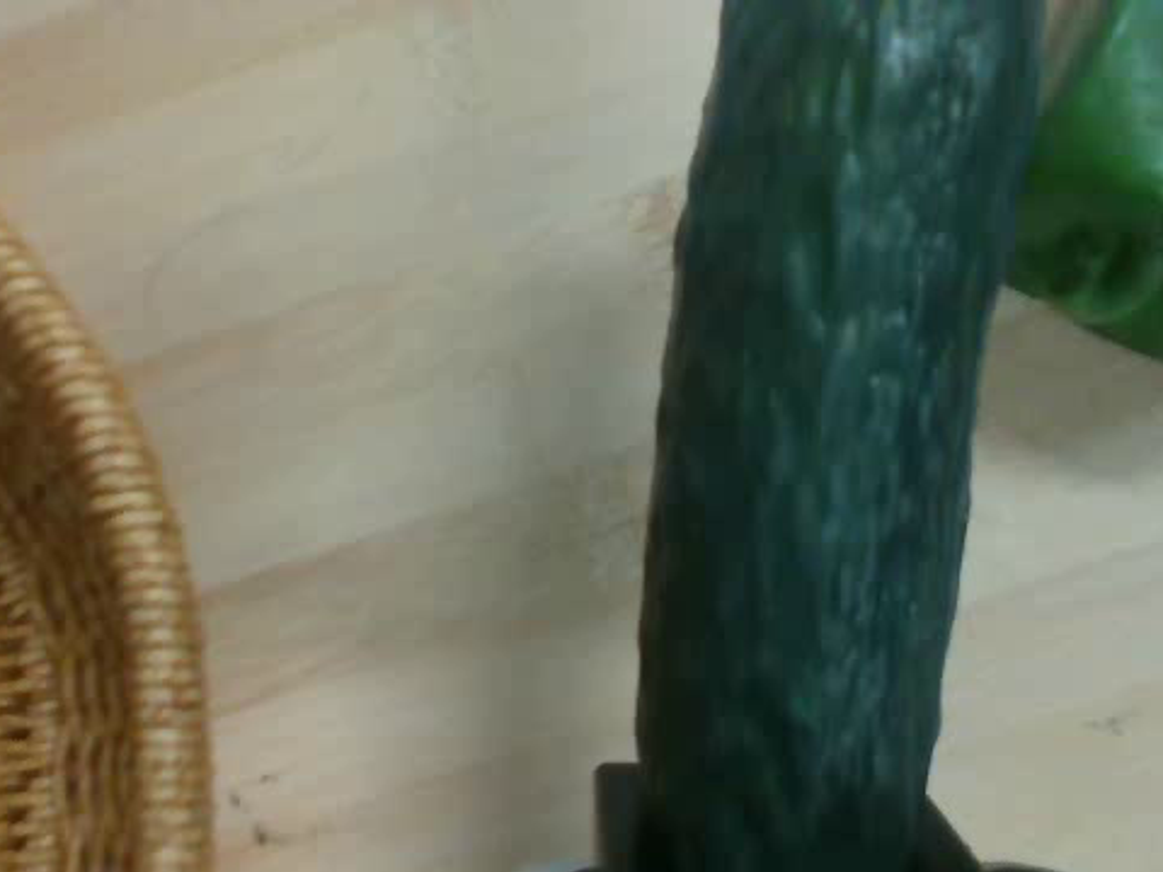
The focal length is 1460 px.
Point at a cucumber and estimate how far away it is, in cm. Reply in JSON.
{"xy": [868, 122], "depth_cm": 13.7}
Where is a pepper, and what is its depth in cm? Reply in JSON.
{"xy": [1154, 199], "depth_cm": 22.6}
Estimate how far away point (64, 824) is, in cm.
27.5
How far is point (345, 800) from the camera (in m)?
0.280
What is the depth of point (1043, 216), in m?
0.243
